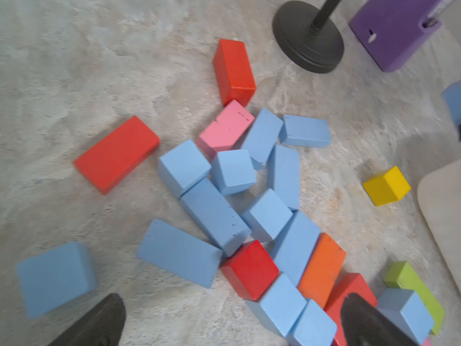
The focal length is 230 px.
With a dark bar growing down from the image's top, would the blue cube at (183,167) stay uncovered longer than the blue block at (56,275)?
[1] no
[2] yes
[1]
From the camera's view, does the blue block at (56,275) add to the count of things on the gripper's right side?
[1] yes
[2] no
[2]
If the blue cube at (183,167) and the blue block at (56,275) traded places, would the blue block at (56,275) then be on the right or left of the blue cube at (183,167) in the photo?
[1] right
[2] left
[1]
